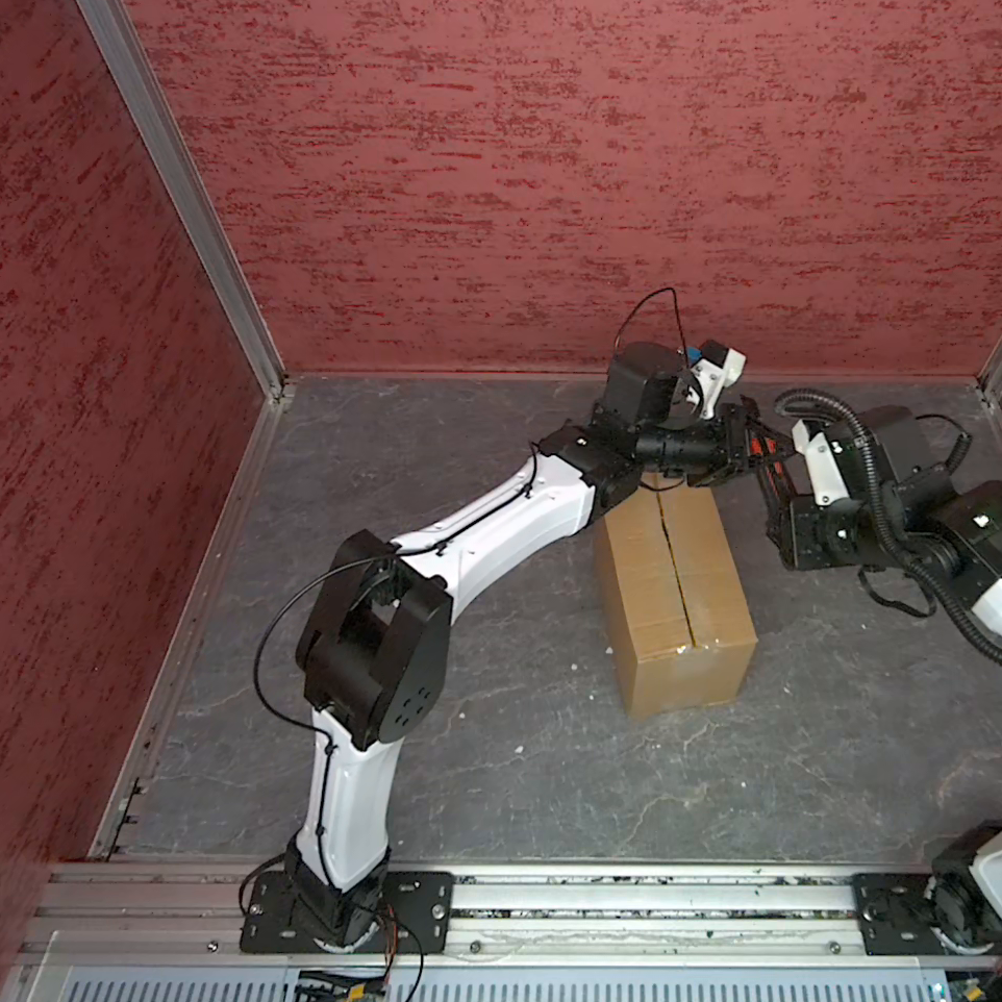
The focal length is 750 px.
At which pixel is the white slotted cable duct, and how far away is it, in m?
(264, 999), 0.715 m
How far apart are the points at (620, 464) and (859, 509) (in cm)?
20.4
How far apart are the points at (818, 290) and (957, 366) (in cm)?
31.4
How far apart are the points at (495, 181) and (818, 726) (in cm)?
79.0
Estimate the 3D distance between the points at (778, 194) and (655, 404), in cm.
46.1
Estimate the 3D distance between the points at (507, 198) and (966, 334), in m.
0.748
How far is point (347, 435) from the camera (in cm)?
115.0
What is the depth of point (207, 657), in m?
0.930
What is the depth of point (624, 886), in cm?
78.0
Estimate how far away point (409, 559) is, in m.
0.530
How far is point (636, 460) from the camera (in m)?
0.696
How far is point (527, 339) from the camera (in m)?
1.206
